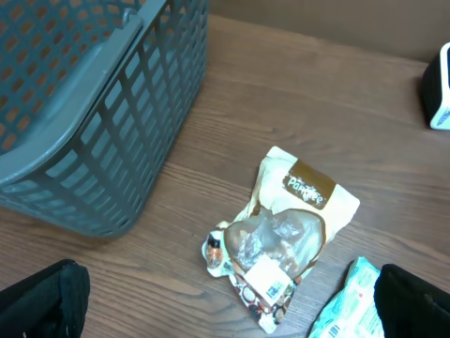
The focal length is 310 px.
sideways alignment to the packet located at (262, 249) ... right: 4 centimetres
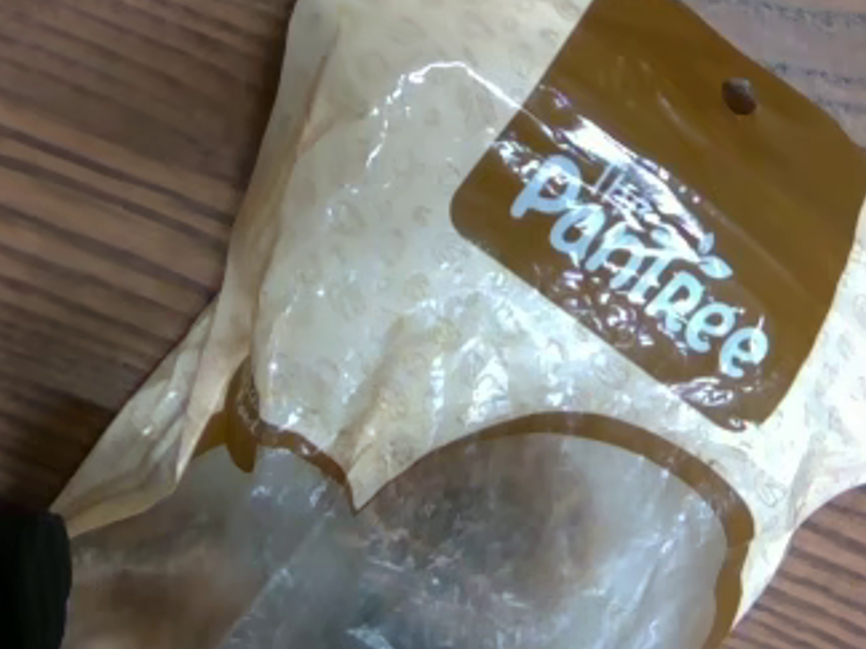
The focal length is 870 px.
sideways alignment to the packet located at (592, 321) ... right: 2 centimetres
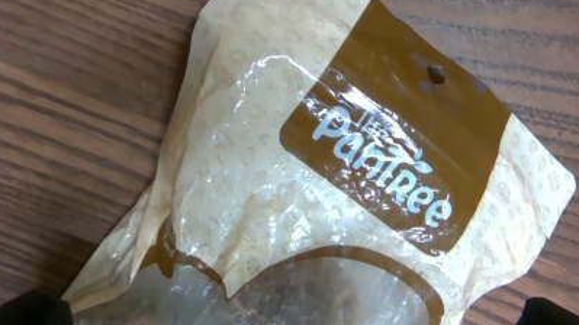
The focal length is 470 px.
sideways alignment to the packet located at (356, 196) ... right: 2 centimetres
